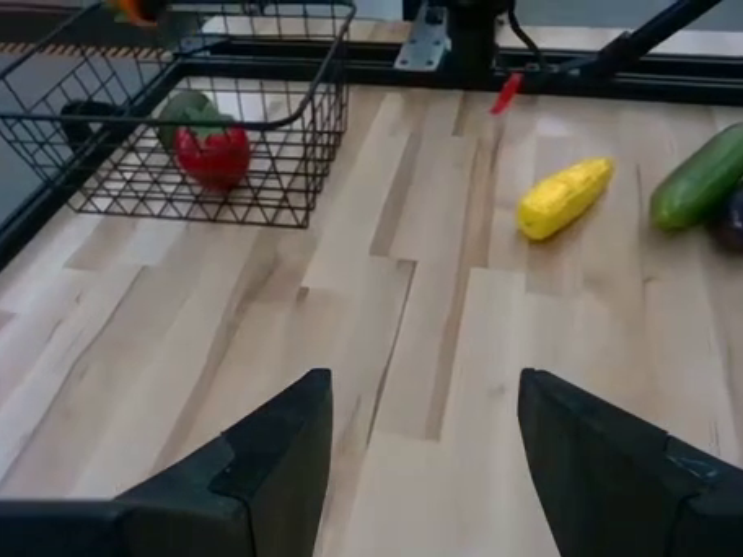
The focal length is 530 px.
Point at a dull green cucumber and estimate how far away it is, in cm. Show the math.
Position in the image: (694, 189)
Opposite edges: (689, 156), (729, 196)
Size in the image = √((729 - 689)² + (196 - 156)²) = 57 px
Actual size ≈ 4.6 cm
Depth = focal length × actual size / size in the image = 530 × 4.6 / 57 = 42.8 cm
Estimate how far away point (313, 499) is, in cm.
8.8
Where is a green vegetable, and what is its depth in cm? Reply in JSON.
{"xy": [188, 100], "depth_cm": 53.7}
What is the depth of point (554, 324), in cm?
38.5
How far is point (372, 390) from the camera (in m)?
0.360
